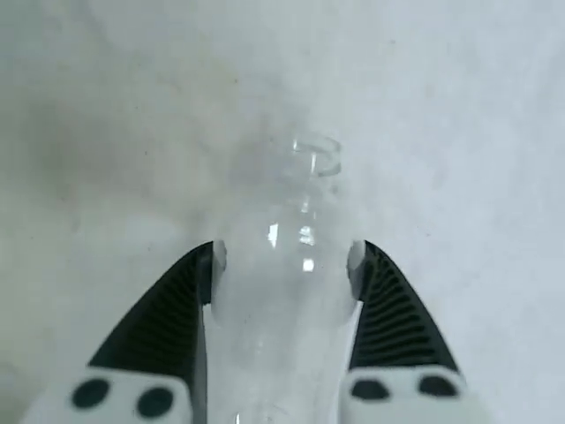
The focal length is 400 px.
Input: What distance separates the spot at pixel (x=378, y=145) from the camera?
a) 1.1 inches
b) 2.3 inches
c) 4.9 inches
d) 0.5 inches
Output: c
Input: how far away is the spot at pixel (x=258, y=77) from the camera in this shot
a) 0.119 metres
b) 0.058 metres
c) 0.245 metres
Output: a
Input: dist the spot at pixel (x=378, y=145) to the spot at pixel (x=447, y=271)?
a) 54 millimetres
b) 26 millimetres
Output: a
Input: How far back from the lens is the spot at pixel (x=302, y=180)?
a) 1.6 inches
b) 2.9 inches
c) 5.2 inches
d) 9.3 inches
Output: c
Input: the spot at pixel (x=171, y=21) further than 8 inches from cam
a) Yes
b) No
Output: b
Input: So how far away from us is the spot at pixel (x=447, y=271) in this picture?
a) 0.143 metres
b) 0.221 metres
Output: a
